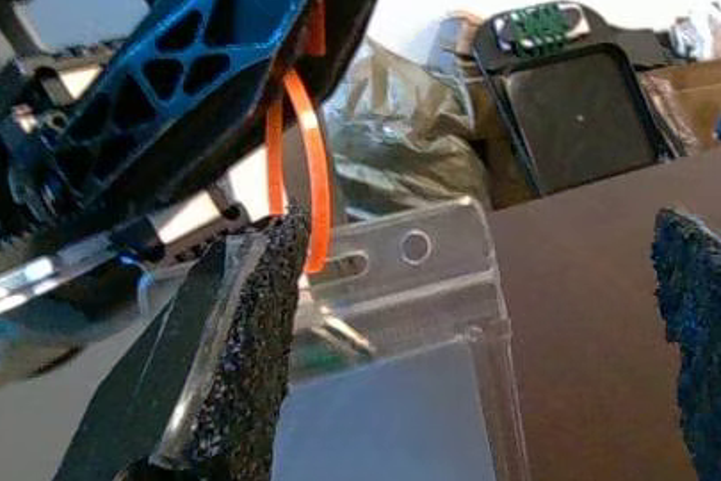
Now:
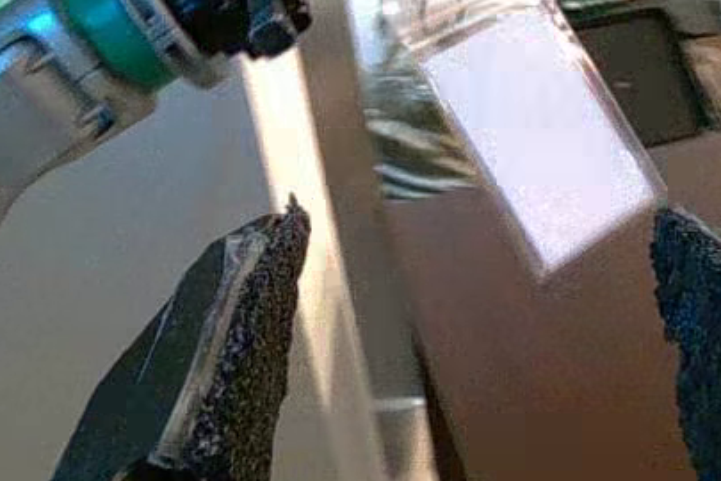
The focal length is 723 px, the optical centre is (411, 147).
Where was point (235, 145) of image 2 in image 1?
hidden
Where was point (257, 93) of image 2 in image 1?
hidden
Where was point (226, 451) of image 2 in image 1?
on the gripper
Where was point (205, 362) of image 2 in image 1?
on the gripper
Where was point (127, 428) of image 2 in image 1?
on the gripper
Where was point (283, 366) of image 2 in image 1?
on the gripper
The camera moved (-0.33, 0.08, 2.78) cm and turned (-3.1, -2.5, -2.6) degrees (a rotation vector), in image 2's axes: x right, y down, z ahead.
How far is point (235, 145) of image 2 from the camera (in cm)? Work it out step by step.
Match in image 1: hidden, so can't triangulate
Depth: about 49.8 cm
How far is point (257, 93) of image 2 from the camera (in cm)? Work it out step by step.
Match in image 1: hidden, so can't triangulate
Depth: about 49.0 cm
